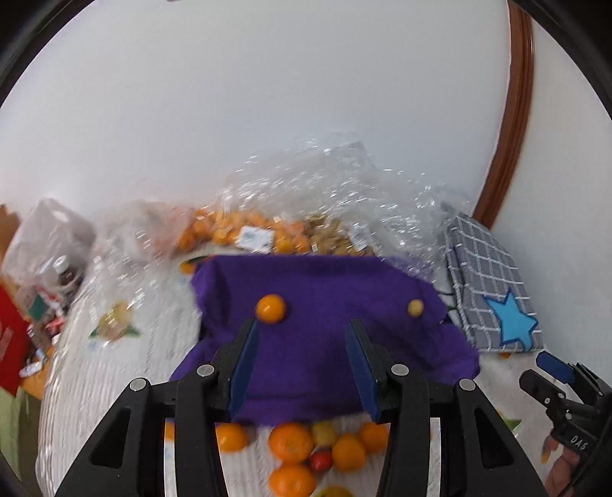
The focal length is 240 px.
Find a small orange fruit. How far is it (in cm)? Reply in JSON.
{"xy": [271, 309], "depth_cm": 27.2}
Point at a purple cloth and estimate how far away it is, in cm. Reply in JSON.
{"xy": [302, 375], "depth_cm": 23.8}
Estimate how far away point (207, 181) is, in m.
0.409
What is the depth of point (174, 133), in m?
0.335
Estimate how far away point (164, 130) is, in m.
0.326
